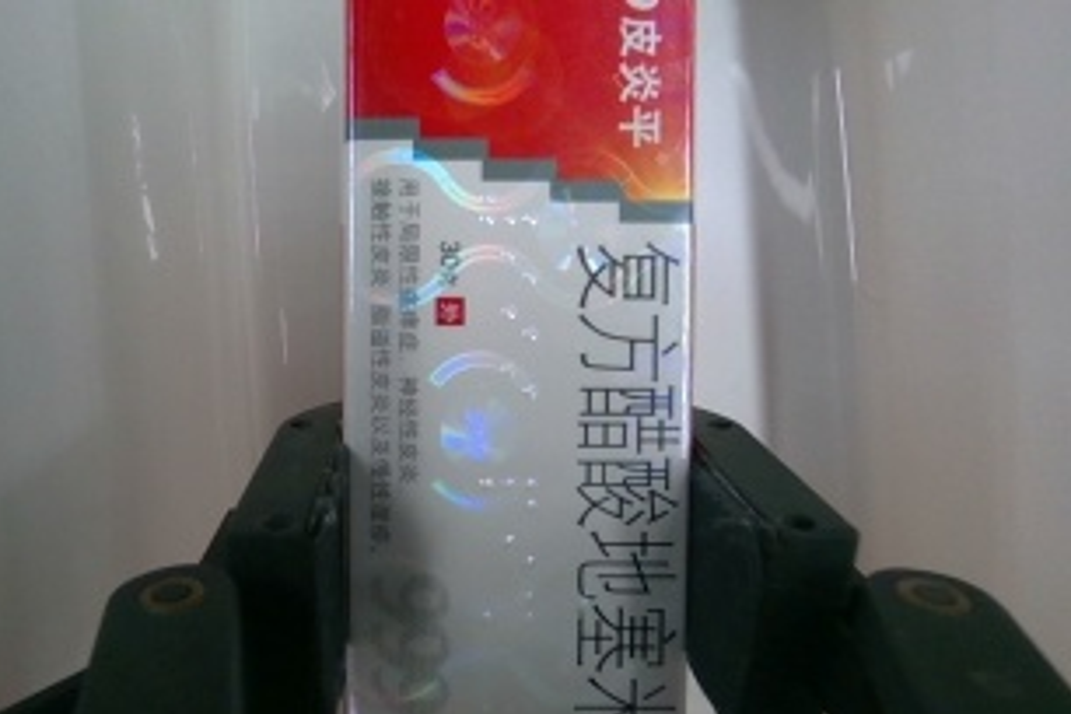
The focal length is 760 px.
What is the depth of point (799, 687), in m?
0.07
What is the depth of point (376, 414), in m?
0.09
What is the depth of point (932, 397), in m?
0.20
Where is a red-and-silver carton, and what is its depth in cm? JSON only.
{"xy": [523, 351], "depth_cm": 8.9}
